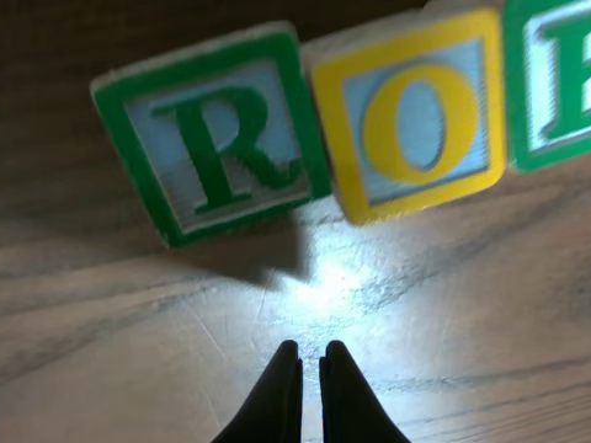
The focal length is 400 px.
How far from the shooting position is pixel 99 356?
113mm

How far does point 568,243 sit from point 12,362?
0.533 feet

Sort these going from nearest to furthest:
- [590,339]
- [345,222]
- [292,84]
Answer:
[292,84]
[345,222]
[590,339]

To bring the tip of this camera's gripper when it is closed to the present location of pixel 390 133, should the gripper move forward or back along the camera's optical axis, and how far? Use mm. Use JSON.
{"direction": "back", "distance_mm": 31}

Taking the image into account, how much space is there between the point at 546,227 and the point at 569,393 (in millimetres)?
82

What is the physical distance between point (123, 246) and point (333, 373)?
2.34 inches

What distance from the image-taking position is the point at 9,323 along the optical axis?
0.343 ft

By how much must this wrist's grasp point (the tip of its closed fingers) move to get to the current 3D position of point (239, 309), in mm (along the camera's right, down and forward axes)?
(-18, -9, 17)

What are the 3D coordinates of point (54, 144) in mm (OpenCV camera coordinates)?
(-52, -17, 87)

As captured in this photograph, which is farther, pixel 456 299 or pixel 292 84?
pixel 456 299

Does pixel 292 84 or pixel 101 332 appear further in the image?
pixel 101 332

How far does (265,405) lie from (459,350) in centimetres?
9.1

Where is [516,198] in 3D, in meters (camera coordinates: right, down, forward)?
(0.061, -0.006, 0.108)

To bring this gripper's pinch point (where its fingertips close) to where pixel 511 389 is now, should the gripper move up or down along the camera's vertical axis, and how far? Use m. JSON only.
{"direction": "down", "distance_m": 0.029}

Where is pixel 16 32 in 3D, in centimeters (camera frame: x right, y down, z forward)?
(-5.3, -3.6, 7.7)

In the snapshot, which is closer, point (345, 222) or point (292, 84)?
point (292, 84)

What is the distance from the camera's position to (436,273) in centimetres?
11.6

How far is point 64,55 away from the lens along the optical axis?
0.08 metres

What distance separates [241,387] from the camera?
0.411ft

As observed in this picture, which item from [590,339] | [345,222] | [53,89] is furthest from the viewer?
[590,339]

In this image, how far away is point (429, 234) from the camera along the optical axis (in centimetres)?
10.9

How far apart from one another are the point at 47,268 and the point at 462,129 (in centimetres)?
9.9

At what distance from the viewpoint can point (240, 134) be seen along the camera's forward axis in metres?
0.06

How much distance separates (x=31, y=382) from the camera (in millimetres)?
114

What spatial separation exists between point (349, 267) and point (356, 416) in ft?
0.18

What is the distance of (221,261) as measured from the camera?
10.5 centimetres

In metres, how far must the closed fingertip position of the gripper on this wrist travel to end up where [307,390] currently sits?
0.04
